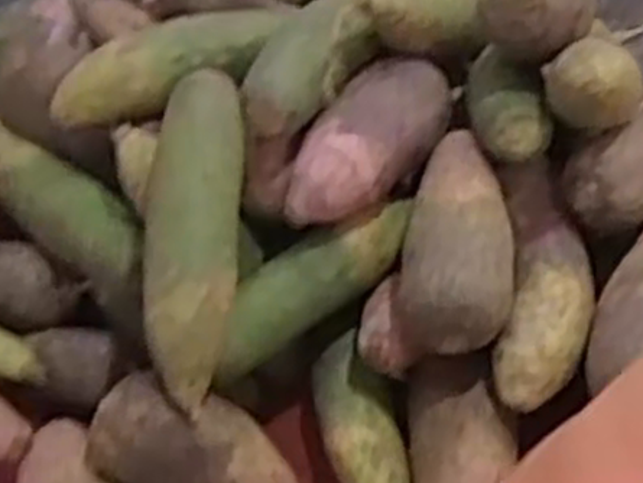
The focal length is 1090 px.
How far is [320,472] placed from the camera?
2.355ft

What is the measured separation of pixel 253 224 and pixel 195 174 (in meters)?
0.094

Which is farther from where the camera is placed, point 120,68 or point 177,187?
point 120,68

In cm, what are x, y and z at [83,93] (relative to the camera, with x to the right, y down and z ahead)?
(-16.6, -10.4, 78.4)

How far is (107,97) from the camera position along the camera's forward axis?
2.582 ft

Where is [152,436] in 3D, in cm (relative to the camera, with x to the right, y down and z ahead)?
(-9.9, 11.5, 65.4)

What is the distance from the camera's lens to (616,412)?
335 millimetres

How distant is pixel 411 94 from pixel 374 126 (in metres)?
0.045

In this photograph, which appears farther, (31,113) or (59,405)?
(31,113)

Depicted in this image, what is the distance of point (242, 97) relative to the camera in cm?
72.3

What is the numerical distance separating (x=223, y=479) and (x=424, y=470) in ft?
0.413

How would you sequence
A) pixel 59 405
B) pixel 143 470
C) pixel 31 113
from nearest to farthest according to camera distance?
pixel 143 470 < pixel 59 405 < pixel 31 113

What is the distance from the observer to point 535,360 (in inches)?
26.48

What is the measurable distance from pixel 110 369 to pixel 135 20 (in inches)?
10.76

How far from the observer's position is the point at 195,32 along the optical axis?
0.801 m

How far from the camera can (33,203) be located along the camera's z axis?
786 millimetres

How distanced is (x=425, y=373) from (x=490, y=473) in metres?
0.089

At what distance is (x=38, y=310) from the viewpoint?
77.7cm

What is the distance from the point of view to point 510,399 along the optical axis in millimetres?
686

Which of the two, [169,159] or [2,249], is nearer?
[169,159]

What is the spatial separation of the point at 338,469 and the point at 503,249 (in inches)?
7.03

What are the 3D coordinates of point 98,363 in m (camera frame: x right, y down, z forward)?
(-0.149, 0.082, 0.752)

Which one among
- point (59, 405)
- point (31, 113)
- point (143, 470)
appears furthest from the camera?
point (31, 113)
